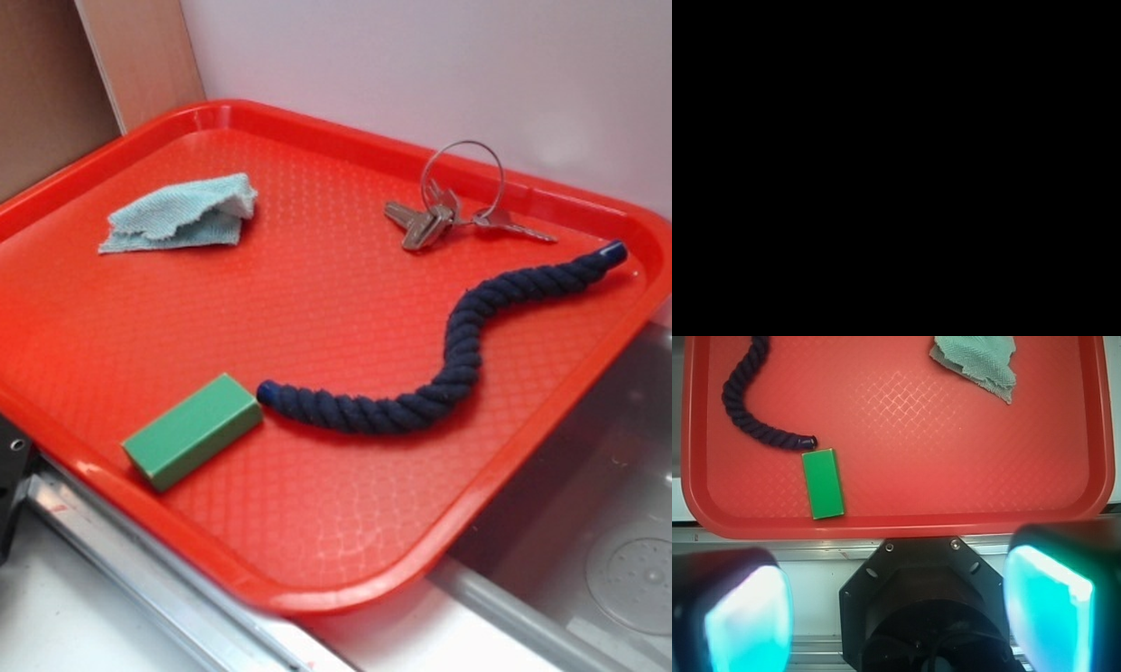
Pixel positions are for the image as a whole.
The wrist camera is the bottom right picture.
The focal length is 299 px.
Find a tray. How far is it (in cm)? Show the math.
Pixel: (1060, 504)
Opposite edges: (684, 390), (1108, 390)
Size in the image = 1108 - 684 = 424 px
Physical size: about 41.2 cm
Depth = focal length * physical size / size in the image = 299 * 41.2 / 424 = 29.1 cm
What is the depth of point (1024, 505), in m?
0.286
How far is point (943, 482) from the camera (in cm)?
28.4
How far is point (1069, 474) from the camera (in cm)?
28.9
